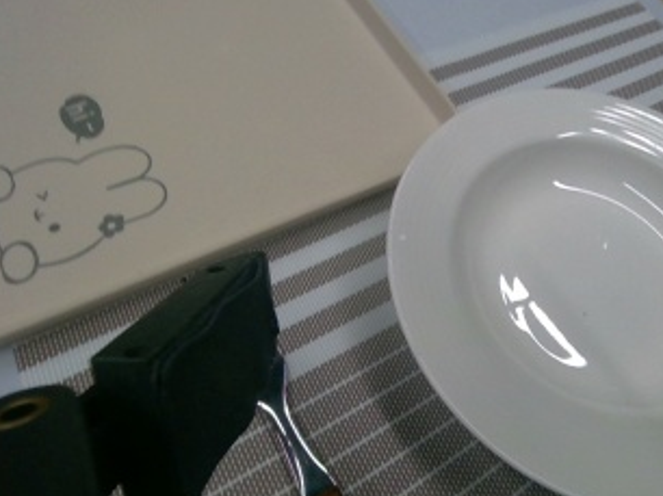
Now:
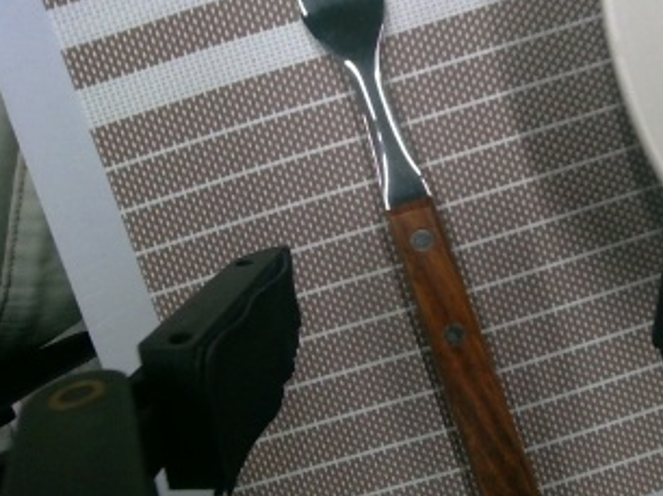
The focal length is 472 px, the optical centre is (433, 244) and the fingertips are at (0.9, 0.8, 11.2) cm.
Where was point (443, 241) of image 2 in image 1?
out of view
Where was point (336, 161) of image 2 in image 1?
[263, 478]
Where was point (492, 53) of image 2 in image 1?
[360, 375]
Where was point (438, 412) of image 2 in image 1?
out of view
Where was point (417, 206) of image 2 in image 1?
[327, 495]
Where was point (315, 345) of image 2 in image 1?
out of view
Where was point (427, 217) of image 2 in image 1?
out of view
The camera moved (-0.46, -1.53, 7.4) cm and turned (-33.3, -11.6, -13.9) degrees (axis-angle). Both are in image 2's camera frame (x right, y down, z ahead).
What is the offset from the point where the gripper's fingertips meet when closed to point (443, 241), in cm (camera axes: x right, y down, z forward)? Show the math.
In image 1: out of view, so can't triangulate
Estimated depth ≈ 12.8 cm
Right of the camera = (x - centre x) × depth / focal length = (443 - 433) × 12.8 / 472 = 0.3 cm
Down from the camera = (y - centre y) × depth / focal length = (241 - 244) × 12.8 / 472 = -0.1 cm
Offset = (right, down, depth) - fingertips = (0.3, -0.1, 12.8) - (0.9, 0.8, 11.2) = (-0.6, -0.9, 1.6) cm
Between the fingers? no
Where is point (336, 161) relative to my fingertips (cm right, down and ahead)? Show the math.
In image 1: (263, 478)
Lens distortion: small, but the parallax is too slight for a reliable depth
Estimated depth ≈ 13.5 cm
Right of the camera = (x - centre x) × depth / focal length = (336 - 433) × 13.5 / 472 = -2.8 cm
Down from the camera = (y - centre y) × depth / focal length = (161 - 244) × 13.5 / 472 = -2.4 cm
Offset = (right, down, depth) - fingertips = (-2.8, -2.4, 13.5) - (0.9, 0.8, 11.2) = (-3.7, -3.2, 2.3) cm
Between the fingers? no
